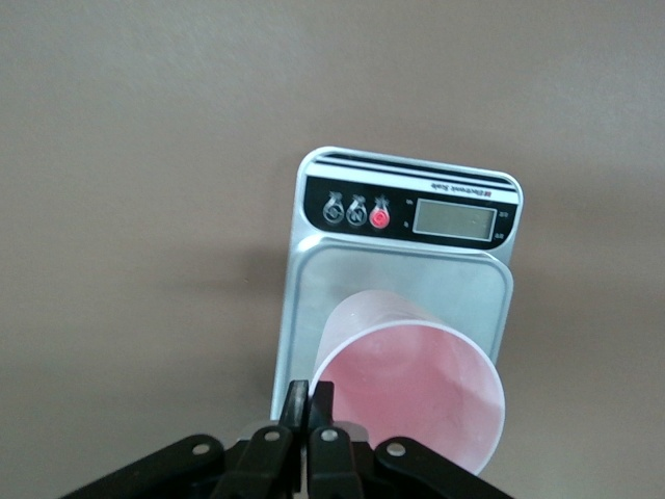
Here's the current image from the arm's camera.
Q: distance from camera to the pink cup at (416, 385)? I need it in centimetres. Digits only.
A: 21.2
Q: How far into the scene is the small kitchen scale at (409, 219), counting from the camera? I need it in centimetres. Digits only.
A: 25.4
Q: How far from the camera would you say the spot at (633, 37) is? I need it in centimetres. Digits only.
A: 26.4
